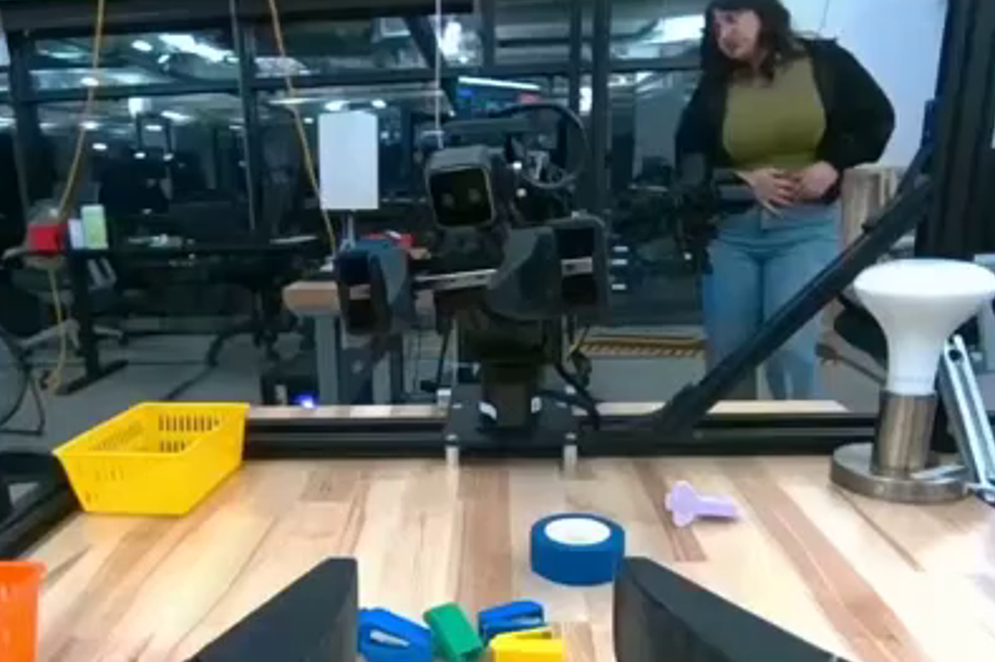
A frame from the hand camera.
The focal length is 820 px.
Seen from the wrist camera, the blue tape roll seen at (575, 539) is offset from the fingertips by 9.2cm to the right.
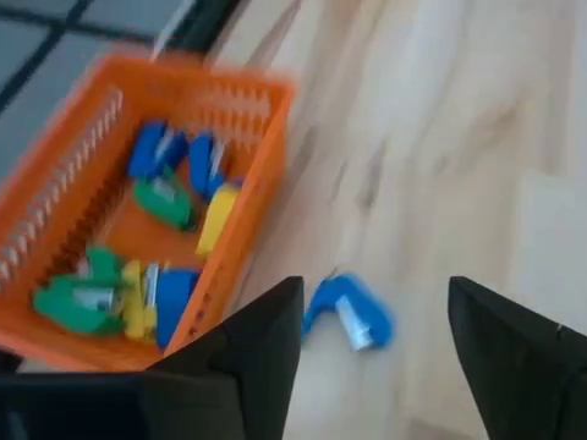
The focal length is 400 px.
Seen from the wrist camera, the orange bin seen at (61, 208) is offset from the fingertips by 15.6cm to the left.
